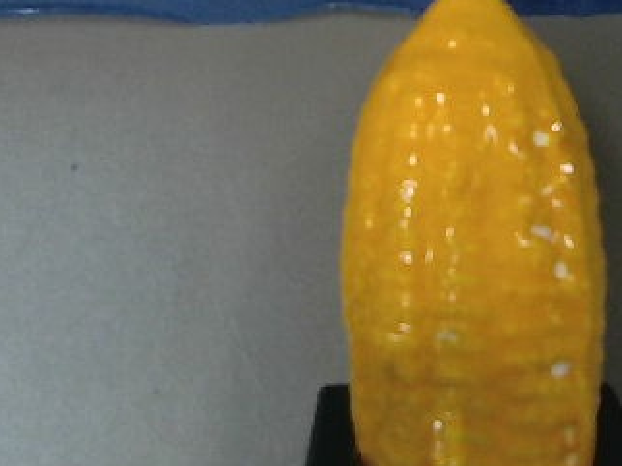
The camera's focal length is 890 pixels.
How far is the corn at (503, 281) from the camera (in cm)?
13.9
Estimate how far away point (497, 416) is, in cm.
12.9
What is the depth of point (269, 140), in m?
0.178
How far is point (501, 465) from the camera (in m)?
0.128
